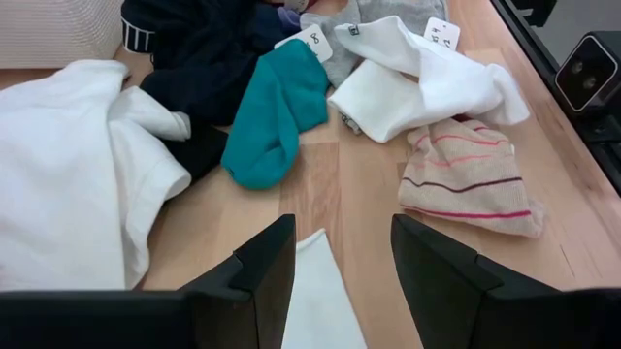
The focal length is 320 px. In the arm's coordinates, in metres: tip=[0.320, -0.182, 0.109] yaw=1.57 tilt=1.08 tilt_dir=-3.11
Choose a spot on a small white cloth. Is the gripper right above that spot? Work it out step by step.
Small white cloth: pixel (315, 290)
Spot straight below the gripper: (341, 320)
Offset right in the image ~ -0.015 m
Offset up in the image ~ 0.017 m
Image right, in the arm's axes = (cos(yaw), sin(yaw)) = (cos(1.57), sin(1.57)) = (0.001, 1.000)
Image up, in the arm's axes = (-sin(yaw), cos(yaw)) = (-1.000, 0.001)
Move = offset right * image right + offset up * image up = -0.015 * (0.001, 1.000) + 0.017 * (-1.000, 0.001) = (-0.017, -0.015) m
Goal = tip + move = (0.320, -0.182) + (-0.017, -0.015) = (0.303, -0.197) m
Length of the move = sqrt((-0.017)**2 + (-0.015)**2) = 0.023 m
Lined up (within 0.02 m)? 0.023 >= 0.02, so no
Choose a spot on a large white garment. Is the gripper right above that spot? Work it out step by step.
Large white garment: pixel (67, 174)
Spot straight below the gripper: (341, 320)
Offset right in the image ~ -0.172 m
Offset up in the image ~ 0.076 m
Image right, in the arm's axes = (cos(yaw), sin(yaw)) = (cos(1.57), sin(1.57)) = (0.001, 1.000)
Image up, in the arm's axes = (-sin(yaw), cos(yaw)) = (-1.000, 0.001)
Move = offset right * image right + offset up * image up = -0.172 * (0.001, 1.000) + 0.076 * (-1.000, 0.001) = (-0.076, -0.172) m
Goal = tip + move = (0.320, -0.182) + (-0.076, -0.172) = (0.244, -0.354) m
Length of the move = sqrt((-0.076)**2 + (-0.172)**2) = 0.188 m
Lined up (within 0.02 m)? 0.188 >= 0.02, so no
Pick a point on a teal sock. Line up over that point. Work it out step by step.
Teal sock: pixel (272, 115)
Spot straight below the gripper: (341, 320)
Offset right in the image ~ -0.048 m
Offset up in the image ~ 0.152 m
Image right, in the arm's axes = (cos(yaw), sin(yaw)) = (cos(1.57), sin(1.57)) = (0.001, 1.000)
Image up, in the arm's axes = (-sin(yaw), cos(yaw)) = (-1.000, 0.001)
Move = offset right * image right + offset up * image up = -0.048 * (0.001, 1.000) + 0.152 * (-1.000, 0.001) = (-0.152, -0.048) m
Goal = tip + move = (0.320, -0.182) + (-0.152, -0.048) = (0.168, -0.230) m
Length of the move = sqrt((-0.152)**2 + (-0.048)**2) = 0.159 m
Already lined up (within 0.02 m)? 0.159 >= 0.02, so no
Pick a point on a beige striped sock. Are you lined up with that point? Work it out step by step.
Beige striped sock: pixel (466, 179)
Spot straight below the gripper: (341, 320)
Offset right in the image ~ 0.087 m
Offset up in the image ~ 0.077 m
Image right, in the arm's axes = (cos(yaw), sin(yaw)) = (cos(1.57), sin(1.57)) = (0.001, 1.000)
Image up, in the arm's axes = (-sin(yaw), cos(yaw)) = (-1.000, 0.001)
Move = offset right * image right + offset up * image up = 0.087 * (0.001, 1.000) + 0.077 * (-1.000, 0.001) = (-0.077, 0.087) m
Goal = tip + move = (0.320, -0.182) + (-0.077, 0.087) = (0.243, -0.095) m
Length of the move = sqrt((-0.077)**2 + 0.087**2) = 0.116 m
Lined up (within 0.02 m)? 0.116 >= 0.02, so no
